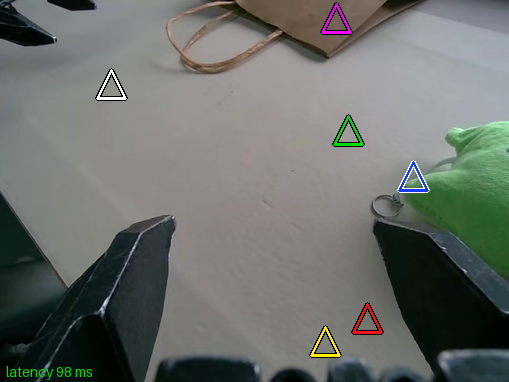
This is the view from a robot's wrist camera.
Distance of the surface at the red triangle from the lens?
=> 15.2 centimetres
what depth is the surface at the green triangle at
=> 22.5 centimetres
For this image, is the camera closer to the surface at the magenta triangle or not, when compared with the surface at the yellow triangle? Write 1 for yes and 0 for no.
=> 0
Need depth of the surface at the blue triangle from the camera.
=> 19.5 centimetres
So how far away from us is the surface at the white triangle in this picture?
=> 29.7 centimetres
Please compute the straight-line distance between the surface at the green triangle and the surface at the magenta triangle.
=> 13.5 centimetres
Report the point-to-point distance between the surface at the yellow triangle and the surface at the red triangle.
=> 2.4 centimetres
